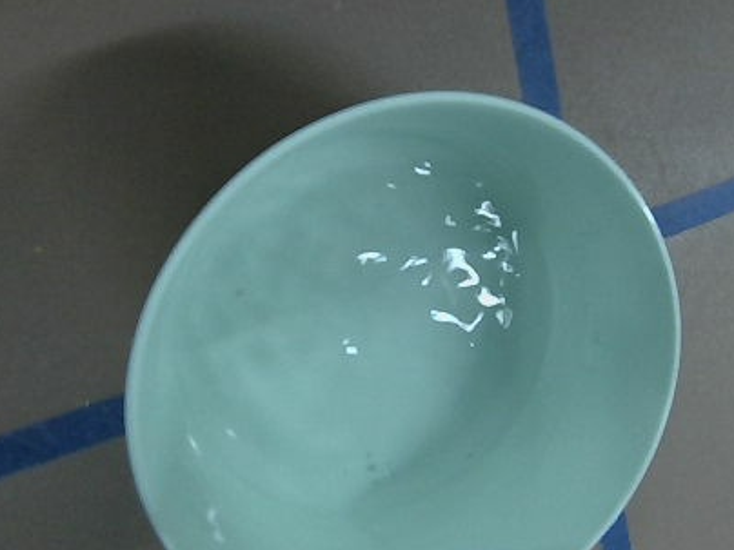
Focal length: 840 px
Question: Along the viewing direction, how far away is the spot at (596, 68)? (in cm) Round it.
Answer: It's roughly 21 centimeters from the lens.

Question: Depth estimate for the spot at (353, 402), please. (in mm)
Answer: Around 208 millimeters.

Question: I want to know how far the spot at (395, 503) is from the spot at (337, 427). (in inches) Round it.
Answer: Around 1 inch, point to point.

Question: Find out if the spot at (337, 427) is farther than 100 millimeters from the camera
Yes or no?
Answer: yes

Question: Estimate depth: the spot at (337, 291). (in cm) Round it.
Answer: Its depth is about 20 centimeters.

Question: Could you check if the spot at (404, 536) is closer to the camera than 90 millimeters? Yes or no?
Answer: no

